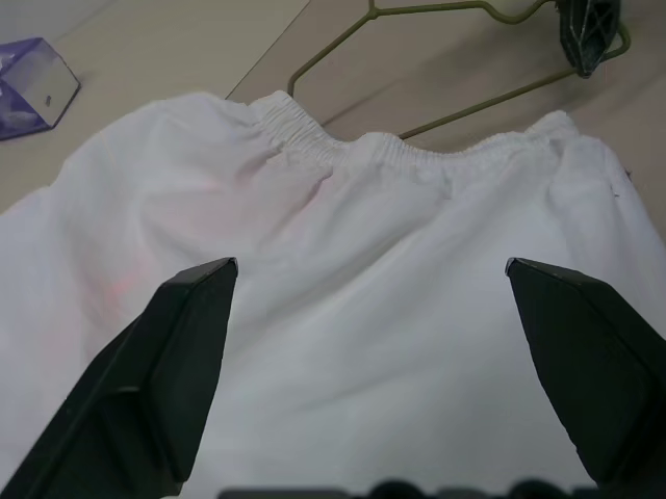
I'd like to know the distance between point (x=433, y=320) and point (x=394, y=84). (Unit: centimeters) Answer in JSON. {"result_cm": 22.7}
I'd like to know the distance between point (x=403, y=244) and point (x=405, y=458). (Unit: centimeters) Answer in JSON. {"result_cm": 10.2}
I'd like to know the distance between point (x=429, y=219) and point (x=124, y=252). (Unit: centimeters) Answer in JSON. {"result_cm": 18.1}
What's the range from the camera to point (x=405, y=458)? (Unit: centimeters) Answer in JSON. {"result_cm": 16.2}
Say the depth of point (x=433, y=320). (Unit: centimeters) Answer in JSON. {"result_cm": 19.2}
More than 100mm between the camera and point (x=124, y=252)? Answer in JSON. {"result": true}
